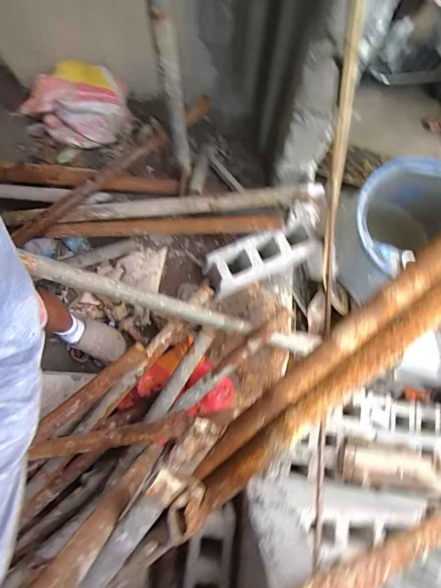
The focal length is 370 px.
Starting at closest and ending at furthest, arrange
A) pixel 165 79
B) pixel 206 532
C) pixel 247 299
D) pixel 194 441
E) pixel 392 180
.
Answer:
pixel 194 441 → pixel 165 79 → pixel 206 532 → pixel 247 299 → pixel 392 180

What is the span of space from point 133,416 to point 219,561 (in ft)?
1.524

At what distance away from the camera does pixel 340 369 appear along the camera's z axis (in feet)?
1.885

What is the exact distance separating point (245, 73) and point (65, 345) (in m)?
1.165

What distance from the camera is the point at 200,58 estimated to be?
122.9 cm

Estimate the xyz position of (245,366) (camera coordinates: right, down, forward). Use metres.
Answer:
(0.088, 0.254, 1.289)

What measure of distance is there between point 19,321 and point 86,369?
3.385 feet

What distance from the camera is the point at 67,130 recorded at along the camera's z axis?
4.448ft

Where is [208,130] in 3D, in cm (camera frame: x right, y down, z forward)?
(-4.8, -66.2, 148.3)

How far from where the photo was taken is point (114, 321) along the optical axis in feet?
4.281

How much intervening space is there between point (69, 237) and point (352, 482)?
1406 millimetres

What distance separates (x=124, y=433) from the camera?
3.258ft

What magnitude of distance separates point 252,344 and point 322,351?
55.3 centimetres

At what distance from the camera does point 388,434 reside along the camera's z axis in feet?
5.216

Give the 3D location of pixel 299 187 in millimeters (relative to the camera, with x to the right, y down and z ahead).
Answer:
(251, -339, 1161)

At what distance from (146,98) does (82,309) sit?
83.0cm

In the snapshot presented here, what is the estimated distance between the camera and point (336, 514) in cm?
109.1

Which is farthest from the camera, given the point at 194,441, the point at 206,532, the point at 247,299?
the point at 247,299

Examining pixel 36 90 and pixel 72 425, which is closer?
pixel 72 425

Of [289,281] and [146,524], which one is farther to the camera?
[289,281]

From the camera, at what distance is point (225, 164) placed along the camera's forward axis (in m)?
1.407

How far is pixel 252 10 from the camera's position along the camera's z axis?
1157mm

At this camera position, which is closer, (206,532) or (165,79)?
(165,79)
